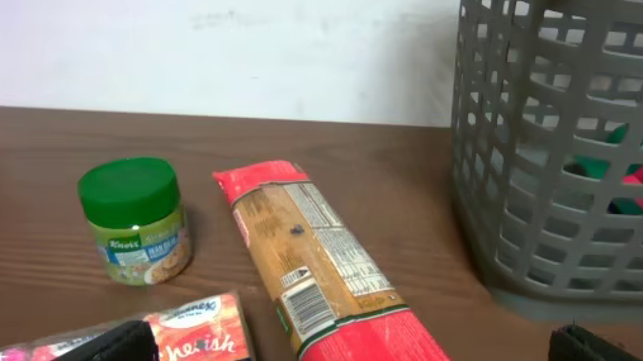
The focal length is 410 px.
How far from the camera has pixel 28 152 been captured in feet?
1.723

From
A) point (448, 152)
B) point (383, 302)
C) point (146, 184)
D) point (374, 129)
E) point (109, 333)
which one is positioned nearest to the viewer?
point (109, 333)

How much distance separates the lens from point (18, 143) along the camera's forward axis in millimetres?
545

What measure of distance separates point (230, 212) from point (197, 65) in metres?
0.275

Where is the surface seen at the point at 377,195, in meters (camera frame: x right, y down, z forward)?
(0.062, 0.017, 0.448)

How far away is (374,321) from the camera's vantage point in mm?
263

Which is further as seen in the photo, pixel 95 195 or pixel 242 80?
pixel 242 80

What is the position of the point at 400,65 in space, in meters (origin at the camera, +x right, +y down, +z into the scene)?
(0.111, -0.161, 0.575)

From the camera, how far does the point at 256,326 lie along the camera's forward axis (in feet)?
0.975

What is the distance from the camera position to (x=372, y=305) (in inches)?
10.80

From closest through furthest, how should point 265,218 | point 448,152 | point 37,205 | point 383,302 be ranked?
1. point 383,302
2. point 265,218
3. point 37,205
4. point 448,152

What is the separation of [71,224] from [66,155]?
15.8 cm

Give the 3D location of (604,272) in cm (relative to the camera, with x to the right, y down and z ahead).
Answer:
(19.4, 6.3, 26.4)

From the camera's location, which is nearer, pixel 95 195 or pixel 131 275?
pixel 95 195

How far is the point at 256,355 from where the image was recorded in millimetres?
276

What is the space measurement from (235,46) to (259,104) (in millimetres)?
86

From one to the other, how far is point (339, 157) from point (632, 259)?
336 millimetres

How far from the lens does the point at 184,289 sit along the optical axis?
329 mm

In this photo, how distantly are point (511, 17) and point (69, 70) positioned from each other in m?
0.604

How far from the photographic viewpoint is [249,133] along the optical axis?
584 millimetres

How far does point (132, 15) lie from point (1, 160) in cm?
23.9

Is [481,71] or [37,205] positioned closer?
[481,71]

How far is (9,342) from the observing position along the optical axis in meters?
0.287
